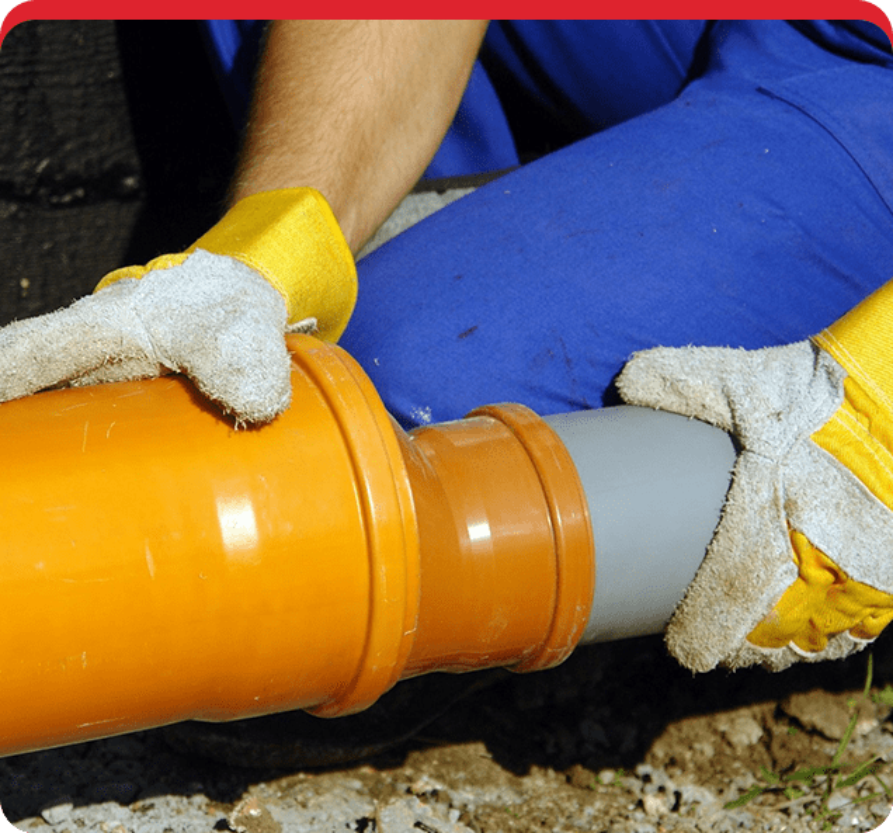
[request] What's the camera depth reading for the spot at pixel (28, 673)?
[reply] The image puts the spot at pixel (28, 673) at a depth of 59.4 cm.
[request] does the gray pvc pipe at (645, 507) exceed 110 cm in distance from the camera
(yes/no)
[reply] no
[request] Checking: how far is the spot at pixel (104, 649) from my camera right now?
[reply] From where the picture was taken, the spot at pixel (104, 649) is about 60.0 cm away.
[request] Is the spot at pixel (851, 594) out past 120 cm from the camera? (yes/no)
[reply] no
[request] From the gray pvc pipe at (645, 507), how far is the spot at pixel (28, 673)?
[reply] The real-world distance between the gray pvc pipe at (645, 507) and the spot at pixel (28, 673) is approximately 29.4 cm.
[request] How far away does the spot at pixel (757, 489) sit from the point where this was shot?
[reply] The range from the camera to the spot at pixel (757, 489) is 68.6 cm.
